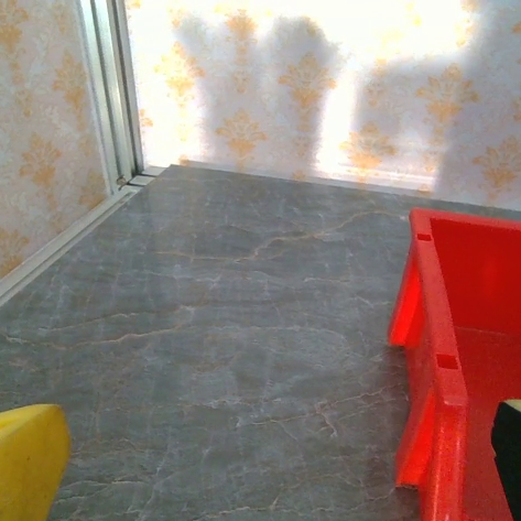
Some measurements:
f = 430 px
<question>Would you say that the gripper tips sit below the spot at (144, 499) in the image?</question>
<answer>No.</answer>
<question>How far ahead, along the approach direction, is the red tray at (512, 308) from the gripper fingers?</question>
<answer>Around 0.163 meters forward.</answer>
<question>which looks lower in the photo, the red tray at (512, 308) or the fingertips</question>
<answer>In the photo, the fingertips appear lower than the red tray at (512, 308).</answer>
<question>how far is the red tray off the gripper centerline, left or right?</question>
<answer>Roughly 0.147 meters to the right for the red tray.</answer>
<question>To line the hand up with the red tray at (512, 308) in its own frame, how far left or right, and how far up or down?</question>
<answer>To center the red tray at (512, 308) on the tool axis, the gripper moves 0.147 meters to the right and 0.070 meters down.</answer>
